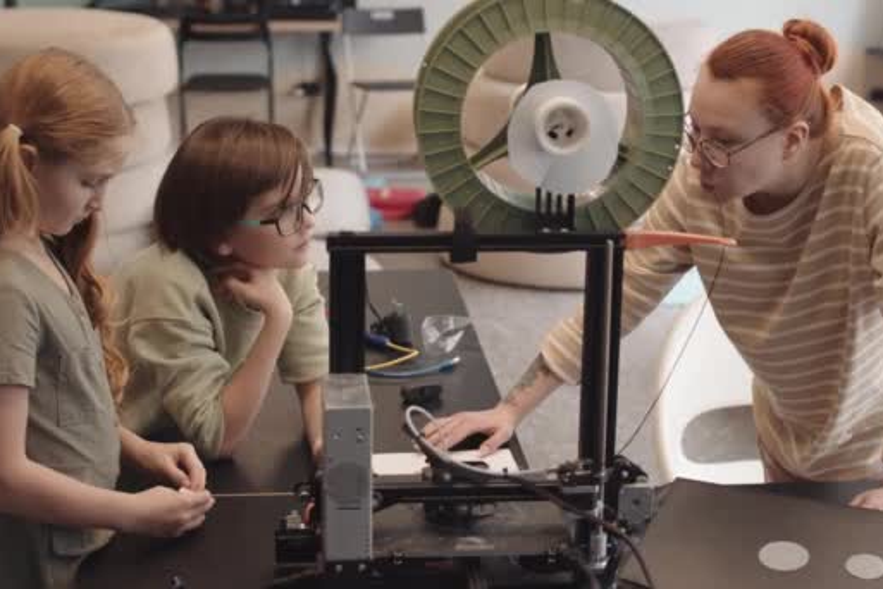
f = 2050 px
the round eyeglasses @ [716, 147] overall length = 0.14 metres
